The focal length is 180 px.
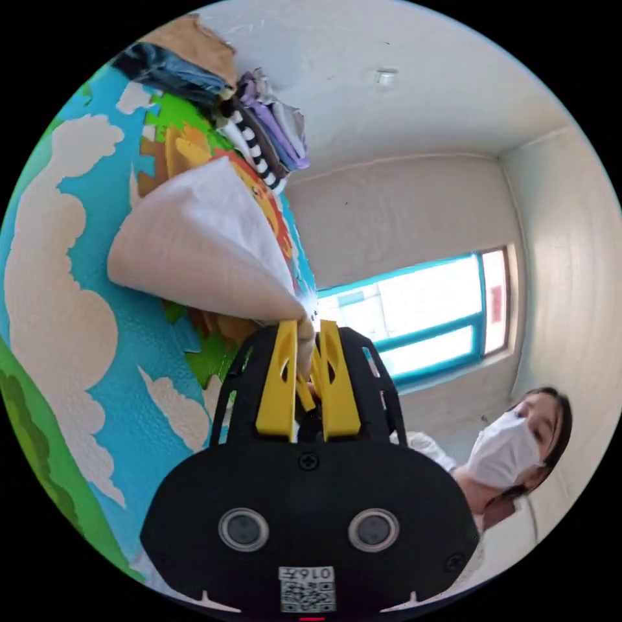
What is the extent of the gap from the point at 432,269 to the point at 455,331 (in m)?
0.719

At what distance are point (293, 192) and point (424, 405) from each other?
2.595 meters

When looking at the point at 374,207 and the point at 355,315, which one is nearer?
the point at 374,207

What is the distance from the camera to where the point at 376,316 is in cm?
189.6

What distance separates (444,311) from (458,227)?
87.7 cm

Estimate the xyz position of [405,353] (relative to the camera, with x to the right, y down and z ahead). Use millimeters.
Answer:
(1013, 393, 1824)

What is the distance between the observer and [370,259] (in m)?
1.624

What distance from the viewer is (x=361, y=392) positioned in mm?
73

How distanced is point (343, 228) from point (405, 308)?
3.297 ft

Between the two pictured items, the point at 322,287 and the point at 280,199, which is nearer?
the point at 280,199

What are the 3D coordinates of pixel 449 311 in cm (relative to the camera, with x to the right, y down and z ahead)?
(144.5, -5.6, 160.2)

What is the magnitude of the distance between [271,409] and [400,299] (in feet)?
6.255

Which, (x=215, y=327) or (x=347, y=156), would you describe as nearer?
(x=215, y=327)

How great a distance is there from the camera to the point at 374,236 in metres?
1.563

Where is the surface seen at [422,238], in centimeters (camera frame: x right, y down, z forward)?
(104.3, -74.8, 145.2)

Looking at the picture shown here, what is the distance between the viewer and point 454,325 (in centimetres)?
160.5

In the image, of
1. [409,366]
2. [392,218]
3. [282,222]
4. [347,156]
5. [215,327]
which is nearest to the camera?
[215,327]

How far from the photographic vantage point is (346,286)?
1.743 metres

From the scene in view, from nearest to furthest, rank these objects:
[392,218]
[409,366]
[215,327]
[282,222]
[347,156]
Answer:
[215,327] → [282,222] → [347,156] → [392,218] → [409,366]

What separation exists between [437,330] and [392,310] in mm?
556

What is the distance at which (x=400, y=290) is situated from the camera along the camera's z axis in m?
1.704

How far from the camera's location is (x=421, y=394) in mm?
1632

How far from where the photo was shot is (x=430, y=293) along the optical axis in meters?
1.624
